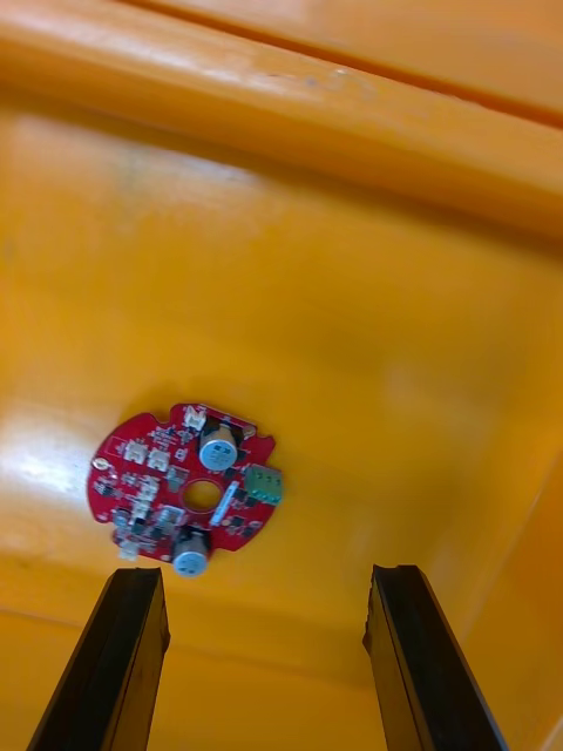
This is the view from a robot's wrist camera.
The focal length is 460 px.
The distance from the camera to the round red circuit board is 9 inches.
Measured across, the round red circuit board comes to 4 inches.
